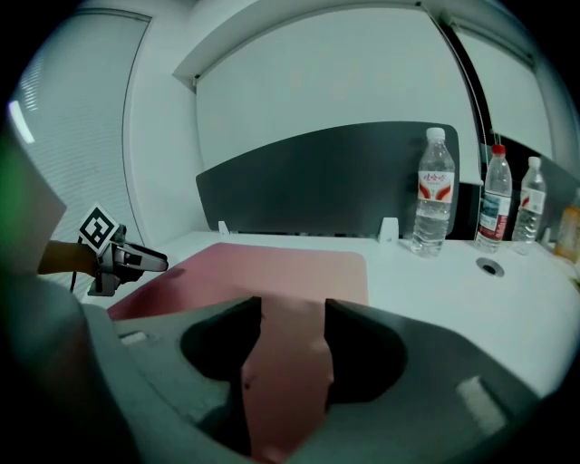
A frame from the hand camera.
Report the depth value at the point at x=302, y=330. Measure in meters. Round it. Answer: Estimated at 0.13m.
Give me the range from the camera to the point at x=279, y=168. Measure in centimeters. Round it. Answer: About 32cm.
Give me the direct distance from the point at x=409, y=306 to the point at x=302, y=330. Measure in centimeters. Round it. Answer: It's about 14cm.
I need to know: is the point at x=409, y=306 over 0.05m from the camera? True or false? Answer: True.
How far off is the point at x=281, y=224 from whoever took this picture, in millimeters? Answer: Roughly 386mm from the viewpoint.
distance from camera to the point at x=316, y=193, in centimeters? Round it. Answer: Its depth is about 31cm.
